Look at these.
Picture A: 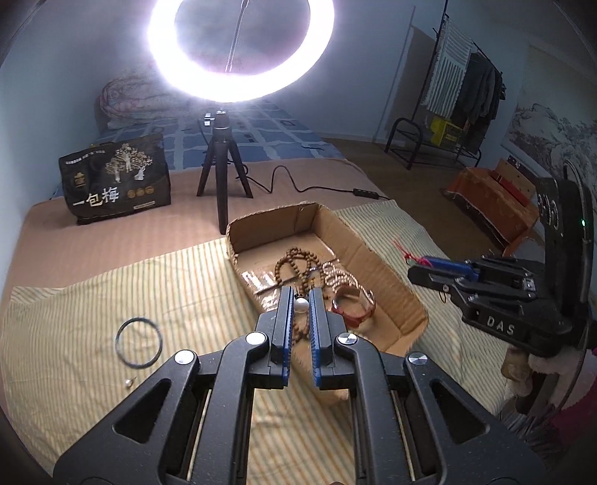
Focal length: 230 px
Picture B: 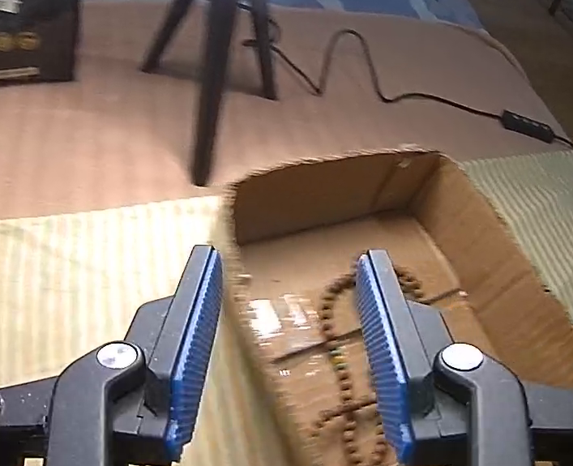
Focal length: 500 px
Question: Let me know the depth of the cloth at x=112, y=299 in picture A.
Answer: The cloth at x=112, y=299 in picture A sits about 0.236 meters away.

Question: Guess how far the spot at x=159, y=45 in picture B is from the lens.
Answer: I'd say 0.378 meters.

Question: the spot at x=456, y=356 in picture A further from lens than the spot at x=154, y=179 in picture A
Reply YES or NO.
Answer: NO

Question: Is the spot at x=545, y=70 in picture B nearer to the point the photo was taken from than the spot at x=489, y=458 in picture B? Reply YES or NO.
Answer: NO

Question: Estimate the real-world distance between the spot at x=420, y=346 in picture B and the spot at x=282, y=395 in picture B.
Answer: 0.131 meters or so.

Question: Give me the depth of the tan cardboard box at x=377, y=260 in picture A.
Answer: Maybe 0.312 meters.

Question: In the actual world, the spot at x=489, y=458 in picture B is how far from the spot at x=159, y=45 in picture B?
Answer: 0.389 meters or so.

